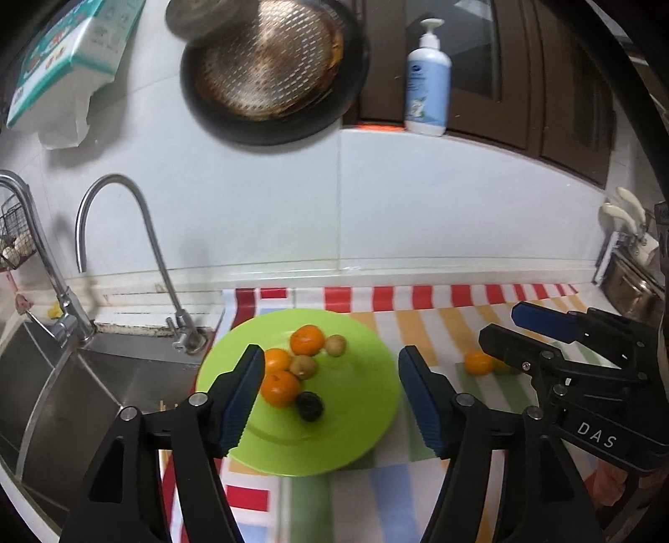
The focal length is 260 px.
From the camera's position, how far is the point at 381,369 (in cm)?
27.0

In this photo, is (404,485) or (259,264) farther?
(259,264)

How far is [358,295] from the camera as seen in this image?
386 millimetres

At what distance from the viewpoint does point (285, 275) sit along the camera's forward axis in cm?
37.9

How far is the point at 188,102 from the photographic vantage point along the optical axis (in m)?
0.217

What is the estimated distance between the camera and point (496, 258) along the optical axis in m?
0.399

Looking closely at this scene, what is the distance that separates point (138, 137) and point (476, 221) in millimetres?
530

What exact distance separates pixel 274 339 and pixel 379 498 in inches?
8.83

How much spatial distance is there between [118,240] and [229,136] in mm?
277

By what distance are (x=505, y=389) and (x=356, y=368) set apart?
19.3cm

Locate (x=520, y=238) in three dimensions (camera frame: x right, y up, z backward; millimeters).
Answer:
(350, 84, -377)

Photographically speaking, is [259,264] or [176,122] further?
[259,264]

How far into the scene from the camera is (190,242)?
0.347m

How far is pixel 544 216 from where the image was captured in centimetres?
35.2

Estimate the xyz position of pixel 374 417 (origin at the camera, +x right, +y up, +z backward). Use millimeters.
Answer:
(41, -130, -222)

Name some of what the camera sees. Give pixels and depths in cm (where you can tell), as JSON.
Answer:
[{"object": "pump bottle", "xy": [429, 79], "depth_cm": 24.0}, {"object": "dark perforated pan", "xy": [272, 71], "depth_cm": 19.5}, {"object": "tissue pack", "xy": [71, 54]}, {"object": "lime-green plate", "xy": [356, 418], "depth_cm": 22.8}, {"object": "steel sink", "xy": [84, 397]}]

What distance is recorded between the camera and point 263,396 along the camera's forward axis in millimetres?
230

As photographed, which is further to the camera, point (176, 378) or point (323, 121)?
point (176, 378)
